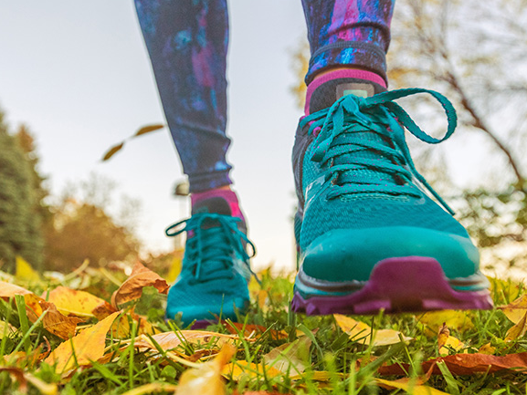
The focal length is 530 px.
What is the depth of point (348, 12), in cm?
36.6
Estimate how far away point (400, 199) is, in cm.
31.3
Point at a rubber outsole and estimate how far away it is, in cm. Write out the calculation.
Position in the image: (396, 291)
Edges: (292, 300), (486, 289)
Span in the image = √((486 - 292)² + (300 - 289)²) = 194 px
Actual span ≈ 10.0 cm
Distance from the camera = focal length × actual span / span in the image = 530 × 10.0 / 194 = 27.3 cm
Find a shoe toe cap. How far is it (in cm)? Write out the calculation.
Position in the image: (382, 246)
Edges: (303, 255), (477, 250)
Span in the image = √((477 - 303)² + (255 - 250)²) = 174 px
Actual span ≈ 9.4 cm
Distance from the camera = focal length × actual span / span in the image = 530 × 9.4 / 174 = 28.6 cm
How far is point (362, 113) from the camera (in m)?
0.348
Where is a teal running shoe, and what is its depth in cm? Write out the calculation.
Position in the image: (375, 216)
Edges: (335, 103), (410, 309)
Span in the image = √((410 - 335)² + (309 - 103)²) = 219 px
Actual span ≈ 12.6 cm
Distance from the camera = focal length × actual span / span in the image = 530 × 12.6 / 219 = 30.5 cm
